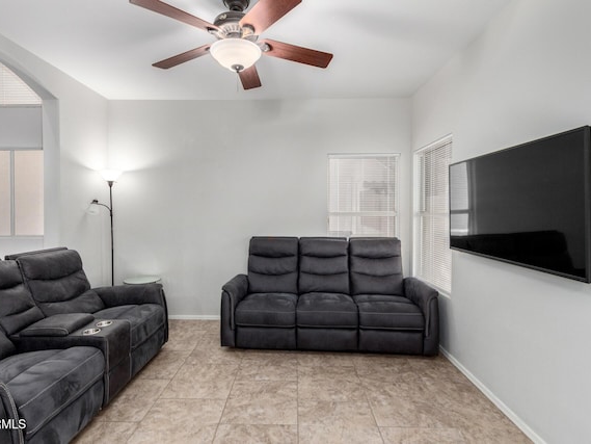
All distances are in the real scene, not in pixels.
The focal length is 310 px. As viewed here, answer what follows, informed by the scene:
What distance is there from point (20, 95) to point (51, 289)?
3.12m

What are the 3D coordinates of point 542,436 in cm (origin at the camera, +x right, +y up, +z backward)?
(147, -128, -189)

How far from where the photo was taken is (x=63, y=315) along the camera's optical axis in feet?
7.59

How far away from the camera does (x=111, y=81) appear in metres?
3.36

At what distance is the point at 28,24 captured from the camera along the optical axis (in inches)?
90.2

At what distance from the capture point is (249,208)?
4.02 meters

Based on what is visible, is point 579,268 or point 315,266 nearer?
point 579,268

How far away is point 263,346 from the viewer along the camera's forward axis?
122 inches

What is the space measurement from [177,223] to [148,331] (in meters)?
1.66

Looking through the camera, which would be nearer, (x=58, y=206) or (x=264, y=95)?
(x=58, y=206)

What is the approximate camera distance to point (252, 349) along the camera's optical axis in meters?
3.15

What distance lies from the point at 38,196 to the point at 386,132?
15.2ft

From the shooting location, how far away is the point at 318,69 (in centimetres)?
309

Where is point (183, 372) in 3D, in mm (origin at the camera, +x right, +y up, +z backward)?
(-998, -1336, -2682)

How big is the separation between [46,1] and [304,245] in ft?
10.0

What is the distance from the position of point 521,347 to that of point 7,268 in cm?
365

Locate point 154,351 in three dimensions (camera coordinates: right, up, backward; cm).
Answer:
(-132, -121, -281)

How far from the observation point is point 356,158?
4064 mm

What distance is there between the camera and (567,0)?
5.64ft

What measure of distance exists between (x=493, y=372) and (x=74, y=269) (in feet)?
12.0

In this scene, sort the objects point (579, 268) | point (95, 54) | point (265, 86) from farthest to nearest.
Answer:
point (265, 86) > point (95, 54) > point (579, 268)

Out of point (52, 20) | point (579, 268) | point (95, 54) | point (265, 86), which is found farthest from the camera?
point (265, 86)

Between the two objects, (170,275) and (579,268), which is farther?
(170,275)
